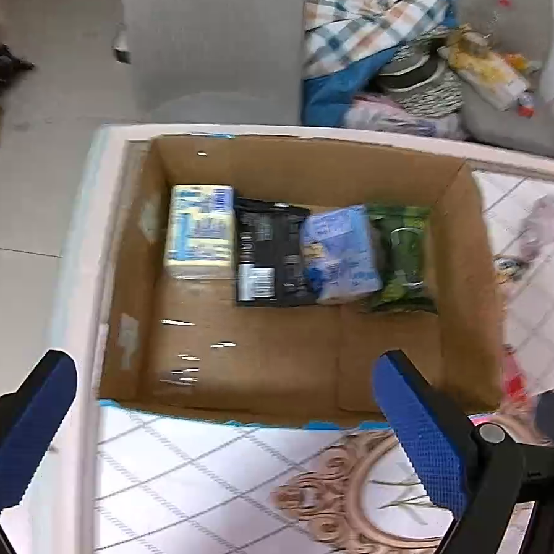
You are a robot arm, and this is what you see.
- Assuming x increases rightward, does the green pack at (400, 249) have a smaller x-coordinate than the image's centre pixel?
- no
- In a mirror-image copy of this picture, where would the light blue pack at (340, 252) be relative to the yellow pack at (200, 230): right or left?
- left
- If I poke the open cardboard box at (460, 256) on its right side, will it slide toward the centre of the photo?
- yes
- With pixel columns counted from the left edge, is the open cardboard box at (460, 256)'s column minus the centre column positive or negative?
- positive
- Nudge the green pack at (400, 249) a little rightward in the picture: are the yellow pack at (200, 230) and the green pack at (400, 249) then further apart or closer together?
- further apart
